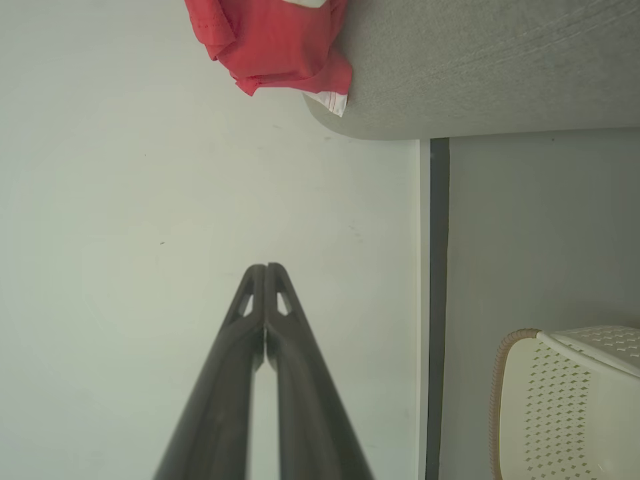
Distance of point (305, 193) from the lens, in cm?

65.4 centimeters

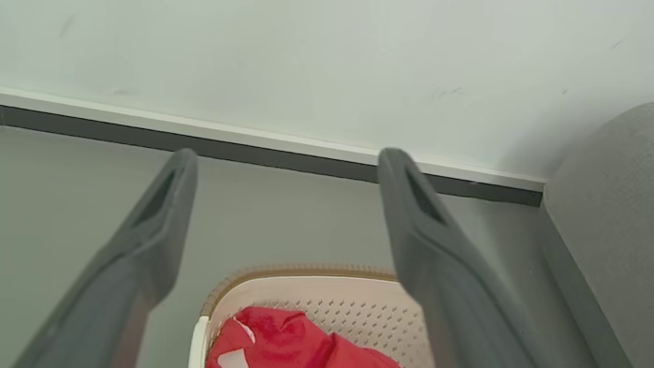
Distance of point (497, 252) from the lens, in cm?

80.3 centimeters

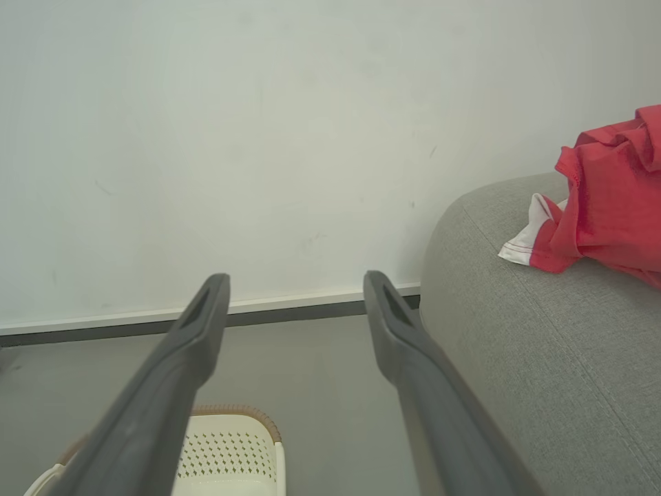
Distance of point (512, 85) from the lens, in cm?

54.2 centimeters

